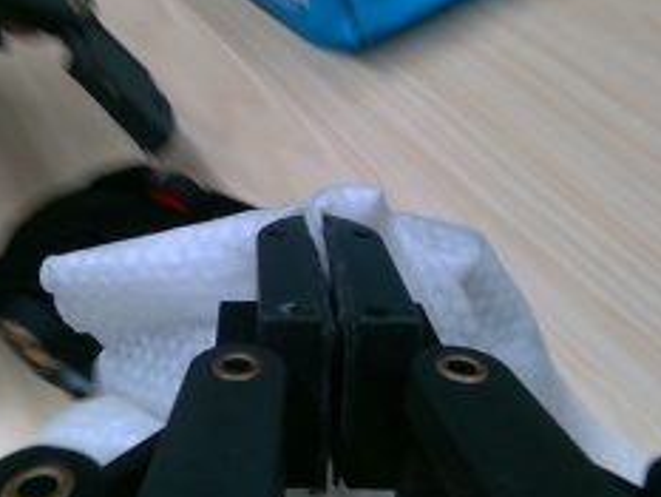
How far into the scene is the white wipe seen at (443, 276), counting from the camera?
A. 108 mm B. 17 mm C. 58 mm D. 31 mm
A

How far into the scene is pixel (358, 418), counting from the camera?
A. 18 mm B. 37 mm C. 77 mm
C

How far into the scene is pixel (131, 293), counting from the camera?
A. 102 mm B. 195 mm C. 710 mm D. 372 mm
A

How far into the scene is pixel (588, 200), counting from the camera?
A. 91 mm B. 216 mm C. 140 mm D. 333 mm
B

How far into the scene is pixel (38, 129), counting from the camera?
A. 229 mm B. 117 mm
A

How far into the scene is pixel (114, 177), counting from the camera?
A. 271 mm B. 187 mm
B

